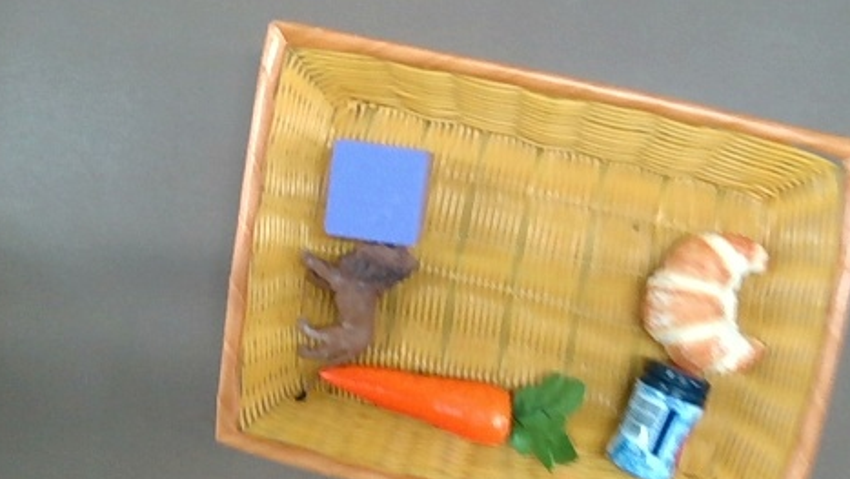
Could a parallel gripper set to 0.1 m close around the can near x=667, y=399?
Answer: yes
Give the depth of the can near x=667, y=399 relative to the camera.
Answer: roughly 0.474 m
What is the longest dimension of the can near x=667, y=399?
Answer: roughly 0.077 m
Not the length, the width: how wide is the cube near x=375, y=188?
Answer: roughly 0.062 m
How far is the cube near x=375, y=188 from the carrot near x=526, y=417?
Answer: roughly 0.190 m
